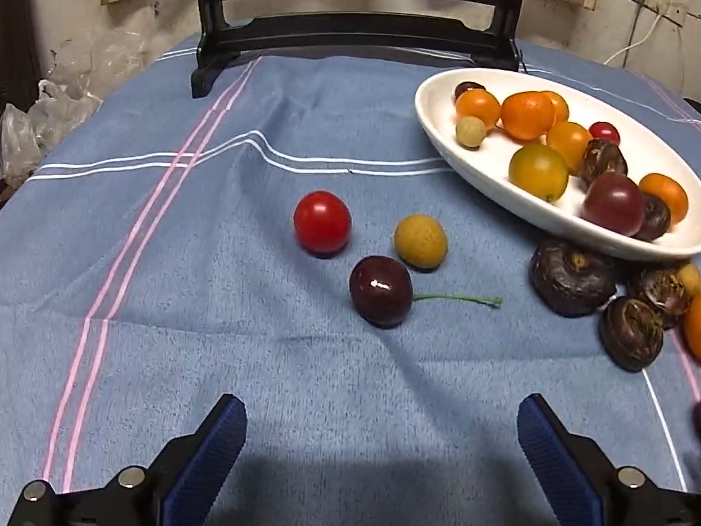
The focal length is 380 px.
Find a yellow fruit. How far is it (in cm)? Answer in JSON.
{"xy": [421, 239], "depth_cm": 17.8}
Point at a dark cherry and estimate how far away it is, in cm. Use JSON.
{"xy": [379, 281], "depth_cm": 15.6}
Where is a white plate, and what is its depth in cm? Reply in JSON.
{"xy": [637, 153], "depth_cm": 28.1}
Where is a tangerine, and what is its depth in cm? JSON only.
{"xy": [476, 103], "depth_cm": 24.8}
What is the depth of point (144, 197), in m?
0.21
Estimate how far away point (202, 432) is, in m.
0.09
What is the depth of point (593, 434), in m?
0.14
